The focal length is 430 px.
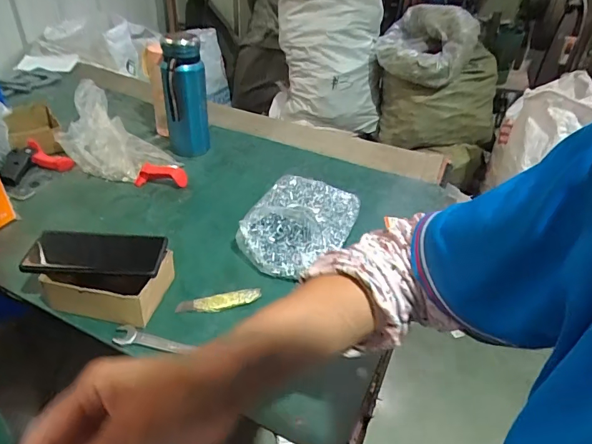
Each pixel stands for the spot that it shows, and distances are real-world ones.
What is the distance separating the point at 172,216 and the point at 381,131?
1382 mm

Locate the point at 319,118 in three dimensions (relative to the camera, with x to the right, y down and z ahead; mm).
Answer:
(99, -441, 1837)

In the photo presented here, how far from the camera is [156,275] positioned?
1.695 ft

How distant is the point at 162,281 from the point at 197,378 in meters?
0.293

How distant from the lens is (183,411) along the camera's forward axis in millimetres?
247

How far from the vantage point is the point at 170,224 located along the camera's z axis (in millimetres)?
698

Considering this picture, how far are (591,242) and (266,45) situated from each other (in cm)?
170.5

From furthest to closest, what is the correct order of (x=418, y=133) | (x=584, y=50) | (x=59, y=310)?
1. (x=418, y=133)
2. (x=584, y=50)
3. (x=59, y=310)

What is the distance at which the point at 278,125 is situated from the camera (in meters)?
1.022

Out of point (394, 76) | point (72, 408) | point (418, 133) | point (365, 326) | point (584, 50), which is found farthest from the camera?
point (418, 133)

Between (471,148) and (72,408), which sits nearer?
(72,408)

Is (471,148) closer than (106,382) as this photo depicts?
No

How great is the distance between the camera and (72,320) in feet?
1.673

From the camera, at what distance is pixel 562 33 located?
1.221 metres

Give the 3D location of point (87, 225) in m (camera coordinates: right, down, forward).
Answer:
(-0.315, 0.005, 0.653)

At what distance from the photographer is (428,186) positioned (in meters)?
0.876

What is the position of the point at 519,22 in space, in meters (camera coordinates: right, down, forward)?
(0.604, -0.540, 1.172)

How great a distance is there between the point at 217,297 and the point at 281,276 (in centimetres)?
10.1

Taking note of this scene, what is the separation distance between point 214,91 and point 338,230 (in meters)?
1.220

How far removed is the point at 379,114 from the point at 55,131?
4.546ft

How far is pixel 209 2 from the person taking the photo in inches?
60.64

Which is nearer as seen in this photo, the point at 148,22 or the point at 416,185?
the point at 416,185

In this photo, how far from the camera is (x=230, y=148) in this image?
3.154ft
